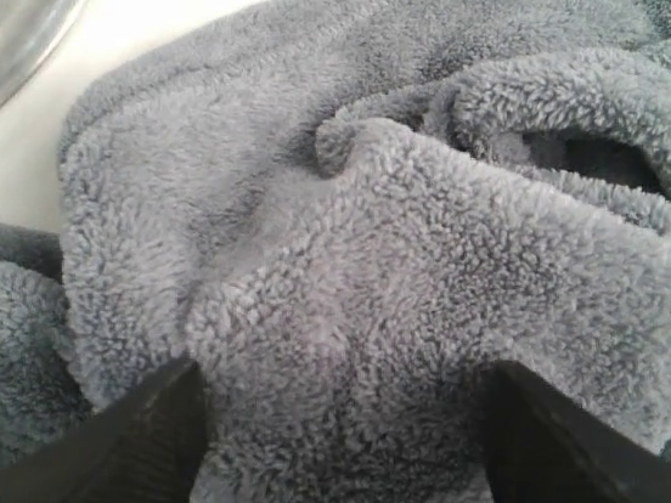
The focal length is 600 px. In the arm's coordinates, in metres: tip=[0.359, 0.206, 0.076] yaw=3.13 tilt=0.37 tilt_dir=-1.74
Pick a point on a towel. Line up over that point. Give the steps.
Towel: pixel (348, 203)
Spot straight below the gripper: (345, 434)
Offset right in the picture: about -0.001 m
Offset up in the picture: about 0.047 m
Picture right, in the arm's axes = (cos(yaw), sin(yaw)) = (cos(3.13), sin(3.13)) = (-1.000, 0.012)
Picture up, in the arm's axes = (-sin(yaw), cos(yaw)) = (-0.012, -1.000)
Move = offset right * picture right + offset up * picture up = -0.001 * (-1.000, 0.012) + 0.047 * (-0.012, -1.000) = (0.000, -0.047) m
New position = tip + move = (0.359, 0.206) + (0.000, -0.047) = (0.359, 0.159) m
Length of the move = sqrt(0.000^2 + (-0.047)^2) = 0.047 m
Lined up to begin with (within 0.02 m)? 0.047 >= 0.02, so no
